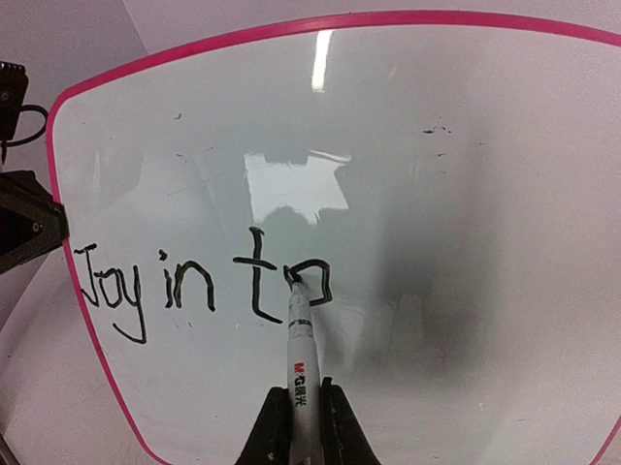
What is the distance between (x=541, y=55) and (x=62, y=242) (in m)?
0.27

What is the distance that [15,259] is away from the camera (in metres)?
0.15

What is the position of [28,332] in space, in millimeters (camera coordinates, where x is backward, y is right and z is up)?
(-396, -444, -158)

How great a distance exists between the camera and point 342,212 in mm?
134

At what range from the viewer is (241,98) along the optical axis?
0.417 ft

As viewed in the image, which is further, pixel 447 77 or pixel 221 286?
pixel 221 286

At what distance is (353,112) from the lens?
121mm

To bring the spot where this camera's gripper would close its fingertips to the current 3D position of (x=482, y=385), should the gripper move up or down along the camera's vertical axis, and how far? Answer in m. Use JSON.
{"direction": "down", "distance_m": 0.025}

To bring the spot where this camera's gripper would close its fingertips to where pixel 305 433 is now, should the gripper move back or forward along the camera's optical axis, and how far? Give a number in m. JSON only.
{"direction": "back", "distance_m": 0.026}

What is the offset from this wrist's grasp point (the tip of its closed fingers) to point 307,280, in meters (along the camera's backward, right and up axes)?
(-0.052, -0.001, 0.031)

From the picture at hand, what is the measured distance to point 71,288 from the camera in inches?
17.09

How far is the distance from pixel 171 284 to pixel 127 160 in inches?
2.60

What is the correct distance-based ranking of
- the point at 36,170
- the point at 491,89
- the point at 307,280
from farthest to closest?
the point at 36,170, the point at 307,280, the point at 491,89

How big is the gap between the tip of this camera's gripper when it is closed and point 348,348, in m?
0.06

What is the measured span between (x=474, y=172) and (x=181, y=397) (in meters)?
0.20

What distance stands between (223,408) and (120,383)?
0.08 metres

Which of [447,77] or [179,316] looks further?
[179,316]

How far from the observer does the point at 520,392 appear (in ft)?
0.46

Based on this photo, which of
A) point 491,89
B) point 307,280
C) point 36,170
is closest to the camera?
point 491,89

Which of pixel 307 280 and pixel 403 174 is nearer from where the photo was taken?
pixel 403 174

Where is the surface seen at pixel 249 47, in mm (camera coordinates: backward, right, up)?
(-119, -22, 76)

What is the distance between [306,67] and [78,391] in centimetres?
42.4

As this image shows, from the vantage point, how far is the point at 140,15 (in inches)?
22.44

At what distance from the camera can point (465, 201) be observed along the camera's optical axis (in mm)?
123

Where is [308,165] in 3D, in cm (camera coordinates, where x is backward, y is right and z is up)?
(-13.1, 0.2, 2.8)

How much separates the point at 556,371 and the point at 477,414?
0.161ft

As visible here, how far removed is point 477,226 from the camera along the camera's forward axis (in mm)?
125
